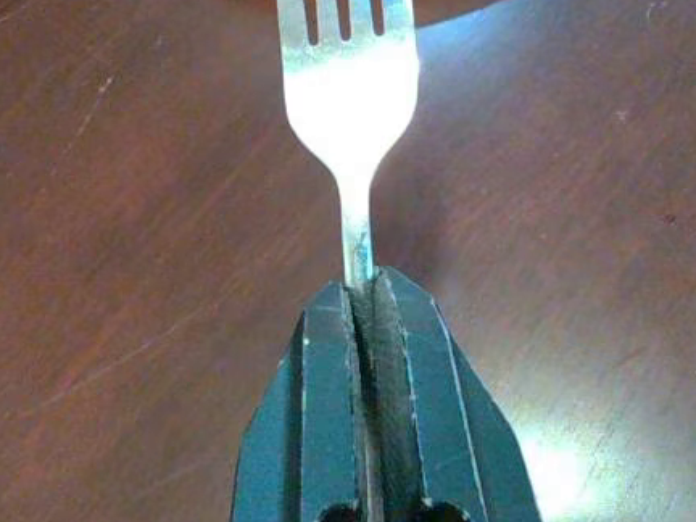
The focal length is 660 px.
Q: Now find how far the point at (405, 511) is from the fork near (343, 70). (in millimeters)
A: 74 millimeters.
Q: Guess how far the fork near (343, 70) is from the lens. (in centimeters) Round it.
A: 11 centimeters.
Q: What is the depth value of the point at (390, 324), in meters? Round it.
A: 0.09 meters.
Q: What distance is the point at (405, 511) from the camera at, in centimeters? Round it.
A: 7 centimeters.
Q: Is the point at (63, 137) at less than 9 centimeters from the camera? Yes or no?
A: No.
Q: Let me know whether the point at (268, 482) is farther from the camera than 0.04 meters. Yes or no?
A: Yes.
